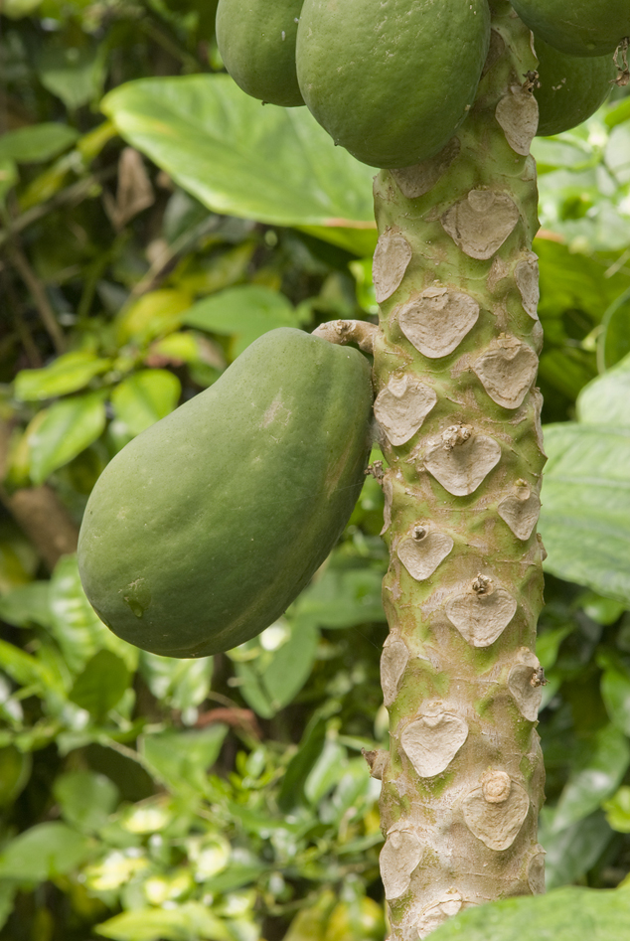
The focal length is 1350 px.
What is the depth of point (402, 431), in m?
0.87
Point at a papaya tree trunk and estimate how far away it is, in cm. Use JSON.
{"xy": [460, 508], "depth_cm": 86.3}
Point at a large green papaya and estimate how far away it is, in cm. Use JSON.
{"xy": [231, 498], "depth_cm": 86.1}
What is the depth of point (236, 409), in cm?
87.0
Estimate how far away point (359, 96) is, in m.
0.83
